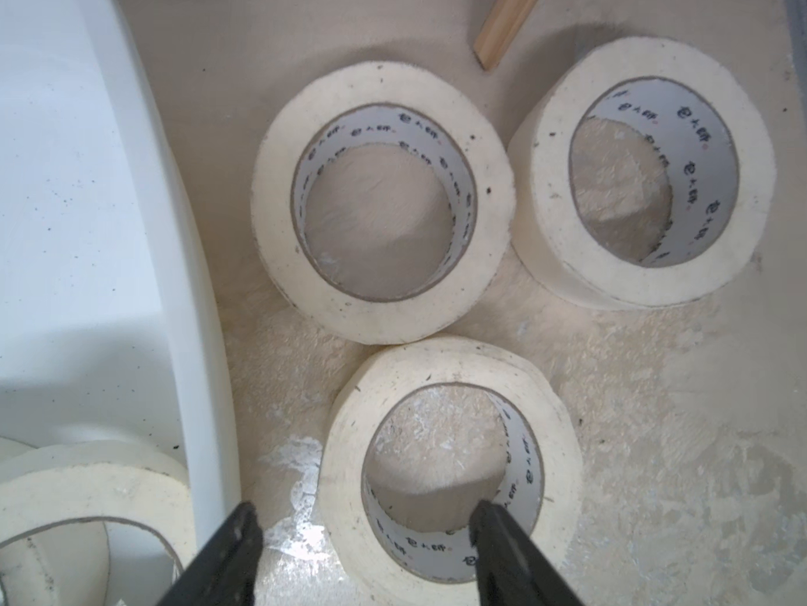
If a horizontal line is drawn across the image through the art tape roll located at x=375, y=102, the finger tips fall below it.
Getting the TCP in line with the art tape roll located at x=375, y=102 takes 0 inches right and 3 inches up.
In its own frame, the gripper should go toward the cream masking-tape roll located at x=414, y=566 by 1 inch right and 3 inches down.
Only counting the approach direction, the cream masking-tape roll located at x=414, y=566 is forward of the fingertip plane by 2 inches.
